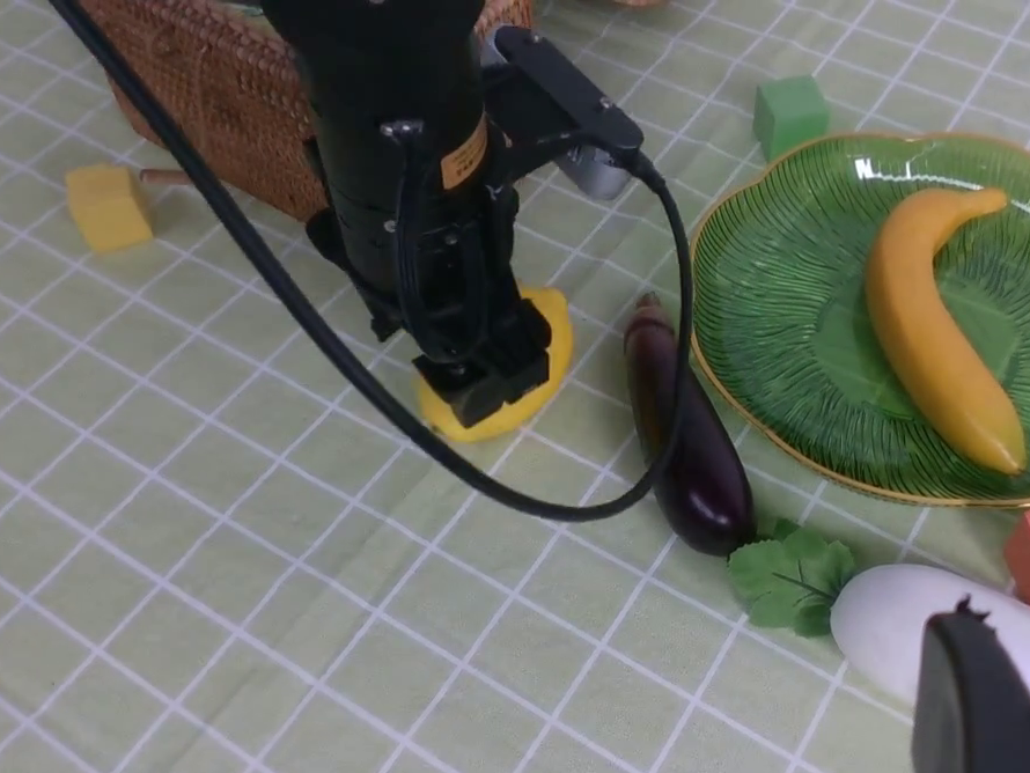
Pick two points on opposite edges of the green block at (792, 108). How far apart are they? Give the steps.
Actual size ≈ 4.5 cm
Edge pixels: (753, 129), (822, 94)
Size in pixels = √((822 − 753)² + (129 − 94)²) = 77 px
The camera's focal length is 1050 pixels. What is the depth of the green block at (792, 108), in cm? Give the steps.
Distance from the camera = focal length × actual size / size in pixels = 1050 × 4.5 / 77 = 61.4 cm
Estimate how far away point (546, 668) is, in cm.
46.4
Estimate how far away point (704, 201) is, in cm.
62.7
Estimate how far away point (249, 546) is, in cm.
50.3
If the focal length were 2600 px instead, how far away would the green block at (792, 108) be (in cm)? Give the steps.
Distance from the camera = focal length × actual size / size in pixels = 2600 × 4.5 / 77 = 151.9 cm
